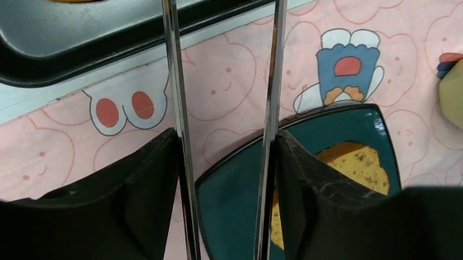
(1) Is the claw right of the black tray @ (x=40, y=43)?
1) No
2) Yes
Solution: 2
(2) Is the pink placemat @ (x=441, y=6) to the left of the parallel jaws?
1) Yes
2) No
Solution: 2
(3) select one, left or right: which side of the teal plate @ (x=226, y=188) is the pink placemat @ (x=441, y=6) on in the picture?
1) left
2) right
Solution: 2
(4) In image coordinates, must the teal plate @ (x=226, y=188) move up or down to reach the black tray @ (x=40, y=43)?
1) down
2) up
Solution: 2
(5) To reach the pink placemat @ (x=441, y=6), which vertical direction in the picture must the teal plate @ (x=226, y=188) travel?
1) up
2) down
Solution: 1
